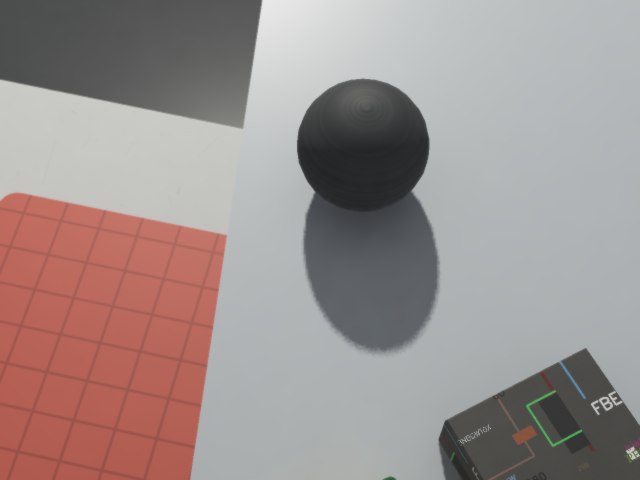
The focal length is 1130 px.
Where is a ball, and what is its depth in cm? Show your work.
Location: (363, 145)
Endpoints: (363, 79), (363, 211)
Size in pixels = 211 − 79 = 132 px
Real size ≈ 6.5 cm
Distance from the camera = focal length × real size ÷ size in pixels = 1130 × 6.5 ÷ 132 = 55.6 cm
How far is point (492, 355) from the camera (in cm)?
55.1
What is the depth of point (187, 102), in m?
1.788
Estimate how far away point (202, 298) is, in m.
0.882
